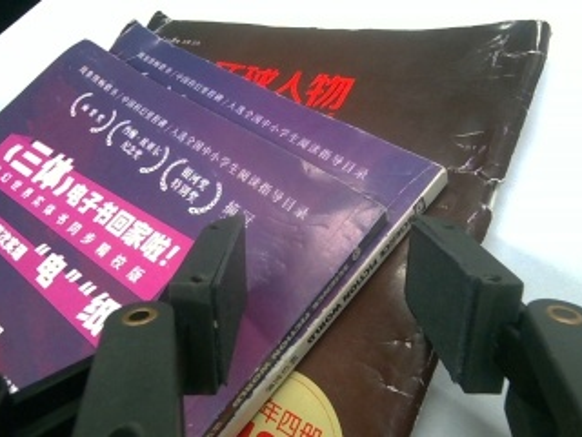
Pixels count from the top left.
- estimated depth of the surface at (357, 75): 16.5 centimetres
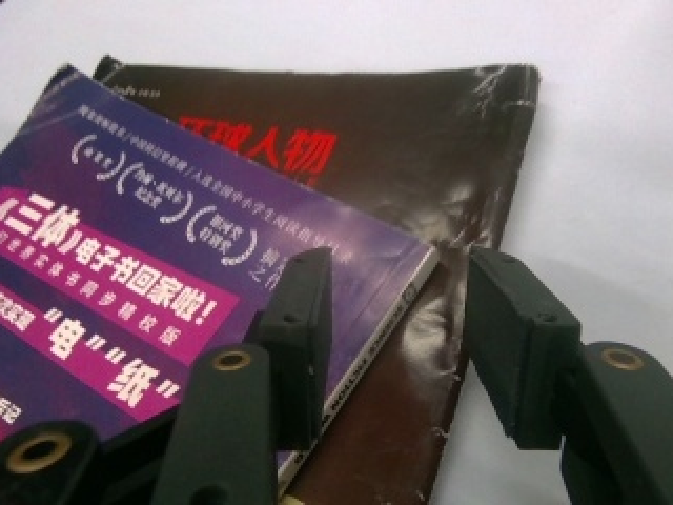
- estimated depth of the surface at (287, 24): 22.4 centimetres
